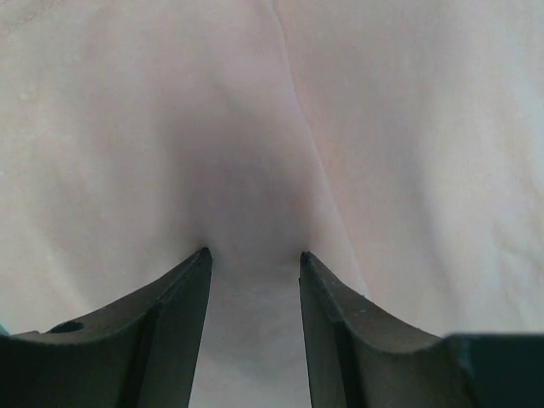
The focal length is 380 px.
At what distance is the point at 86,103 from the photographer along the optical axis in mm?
124

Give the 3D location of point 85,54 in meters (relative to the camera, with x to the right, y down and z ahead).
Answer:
(-0.059, -0.047, 0.119)

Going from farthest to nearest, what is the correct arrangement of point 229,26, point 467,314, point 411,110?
point 467,314 > point 411,110 > point 229,26

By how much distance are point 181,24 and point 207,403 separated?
0.537 feet

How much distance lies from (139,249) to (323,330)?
87 millimetres

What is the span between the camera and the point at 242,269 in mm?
155

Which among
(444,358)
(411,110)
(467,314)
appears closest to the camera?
(444,358)

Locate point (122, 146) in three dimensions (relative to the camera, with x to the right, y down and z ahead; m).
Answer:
(-0.051, -0.020, 0.131)

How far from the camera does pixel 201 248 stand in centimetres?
14.7

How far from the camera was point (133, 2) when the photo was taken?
0.381 feet

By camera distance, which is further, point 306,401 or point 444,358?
point 306,401

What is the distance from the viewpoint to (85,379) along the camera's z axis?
0.052 meters

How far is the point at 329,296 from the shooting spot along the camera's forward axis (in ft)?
0.316

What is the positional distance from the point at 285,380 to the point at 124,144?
0.425 ft

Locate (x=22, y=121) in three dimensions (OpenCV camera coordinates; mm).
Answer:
(-82, -27, 123)

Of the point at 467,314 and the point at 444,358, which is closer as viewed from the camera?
the point at 444,358

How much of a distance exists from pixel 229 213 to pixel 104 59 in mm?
67

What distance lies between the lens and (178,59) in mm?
124

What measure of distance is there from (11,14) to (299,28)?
8.8cm

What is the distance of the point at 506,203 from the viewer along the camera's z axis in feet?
0.543

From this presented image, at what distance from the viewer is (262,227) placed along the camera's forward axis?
0.150m

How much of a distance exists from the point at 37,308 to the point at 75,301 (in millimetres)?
15
